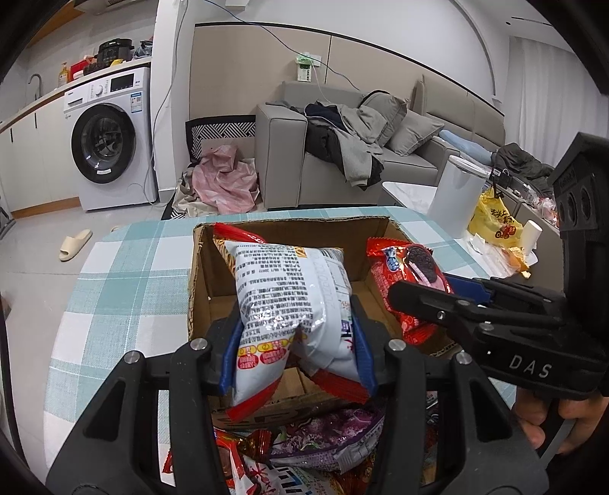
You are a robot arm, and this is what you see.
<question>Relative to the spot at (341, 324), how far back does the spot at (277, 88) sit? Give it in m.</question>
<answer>1.59 m</answer>
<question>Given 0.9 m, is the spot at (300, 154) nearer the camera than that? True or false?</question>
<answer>false</answer>
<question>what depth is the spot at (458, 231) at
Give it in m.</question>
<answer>0.76 m</answer>
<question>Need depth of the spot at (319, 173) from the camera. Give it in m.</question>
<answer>1.32 m</answer>
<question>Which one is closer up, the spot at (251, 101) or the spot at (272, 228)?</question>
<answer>the spot at (272, 228)</answer>
